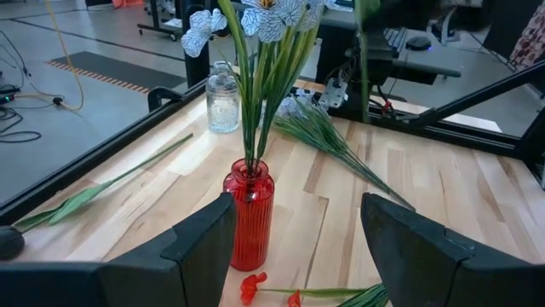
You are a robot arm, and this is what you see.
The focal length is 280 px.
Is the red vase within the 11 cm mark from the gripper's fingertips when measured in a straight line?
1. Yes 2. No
2.
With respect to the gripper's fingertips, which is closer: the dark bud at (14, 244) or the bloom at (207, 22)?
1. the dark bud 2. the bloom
2.
